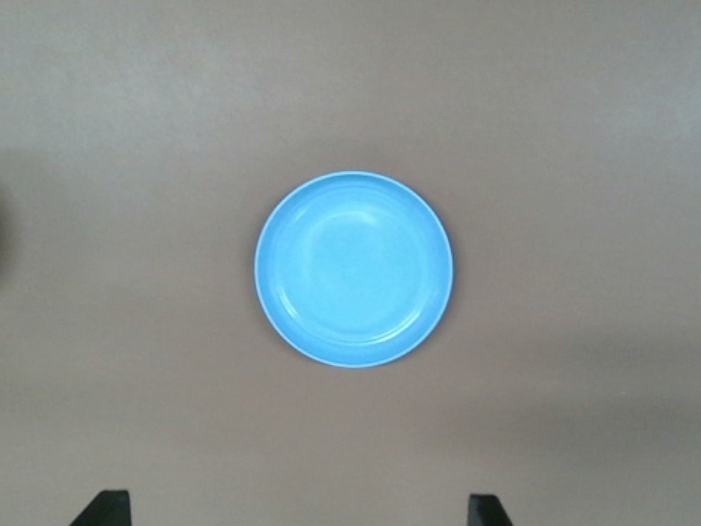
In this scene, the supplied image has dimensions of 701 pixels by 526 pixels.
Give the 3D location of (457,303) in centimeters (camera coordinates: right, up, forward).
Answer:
(11.1, -4.2, 60.1)

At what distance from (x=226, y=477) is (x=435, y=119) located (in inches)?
17.84

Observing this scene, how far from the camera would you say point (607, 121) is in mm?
567

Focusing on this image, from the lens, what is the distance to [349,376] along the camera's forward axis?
620 millimetres

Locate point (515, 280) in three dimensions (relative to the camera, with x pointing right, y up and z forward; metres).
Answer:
(0.170, -0.019, 0.594)

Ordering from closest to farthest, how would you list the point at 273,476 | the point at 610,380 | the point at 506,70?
the point at 506,70 → the point at 610,380 → the point at 273,476

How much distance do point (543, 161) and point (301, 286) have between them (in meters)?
0.27

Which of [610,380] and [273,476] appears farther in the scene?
[273,476]

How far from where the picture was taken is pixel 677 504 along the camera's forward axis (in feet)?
2.03

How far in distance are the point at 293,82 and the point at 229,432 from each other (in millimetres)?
382

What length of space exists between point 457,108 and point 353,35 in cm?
12.3

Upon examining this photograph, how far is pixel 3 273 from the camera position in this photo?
62.7 centimetres

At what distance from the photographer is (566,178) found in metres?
0.58

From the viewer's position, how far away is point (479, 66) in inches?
22.32

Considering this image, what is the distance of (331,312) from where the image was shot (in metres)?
0.60

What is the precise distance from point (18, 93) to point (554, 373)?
0.63 metres

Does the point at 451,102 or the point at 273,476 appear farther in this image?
the point at 273,476

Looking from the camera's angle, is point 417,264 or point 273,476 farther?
point 273,476

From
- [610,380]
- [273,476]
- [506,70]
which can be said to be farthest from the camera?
[273,476]

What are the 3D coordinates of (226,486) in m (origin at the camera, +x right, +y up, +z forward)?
(-0.143, -0.258, 0.648)

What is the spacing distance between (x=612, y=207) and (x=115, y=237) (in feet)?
1.69

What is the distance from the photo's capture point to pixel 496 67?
1.858 ft

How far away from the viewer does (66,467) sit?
65.7 centimetres
